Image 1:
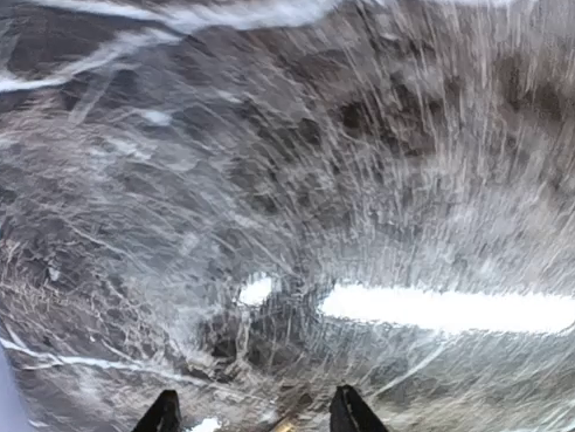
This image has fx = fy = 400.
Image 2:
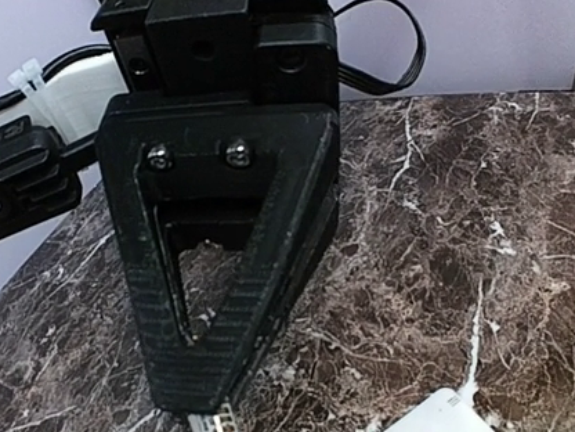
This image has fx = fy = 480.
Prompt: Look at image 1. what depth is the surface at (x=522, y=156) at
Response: 5.3 inches, roughly.

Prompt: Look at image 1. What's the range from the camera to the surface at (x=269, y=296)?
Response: Estimated at 6.7 inches.

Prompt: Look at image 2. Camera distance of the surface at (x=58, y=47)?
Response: Maybe 27.2 inches.

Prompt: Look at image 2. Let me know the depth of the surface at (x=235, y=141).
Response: It's roughly 4.6 inches from the lens.

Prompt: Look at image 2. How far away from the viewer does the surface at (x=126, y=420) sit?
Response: Maybe 13.7 inches.

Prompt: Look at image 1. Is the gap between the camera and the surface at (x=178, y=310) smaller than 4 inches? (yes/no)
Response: no

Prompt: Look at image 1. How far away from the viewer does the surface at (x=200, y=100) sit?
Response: Roughly 5.6 inches from the viewpoint.

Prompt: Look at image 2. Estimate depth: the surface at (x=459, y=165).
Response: I'd estimate 18.8 inches.

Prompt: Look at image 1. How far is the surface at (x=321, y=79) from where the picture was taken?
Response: 5.3 inches.

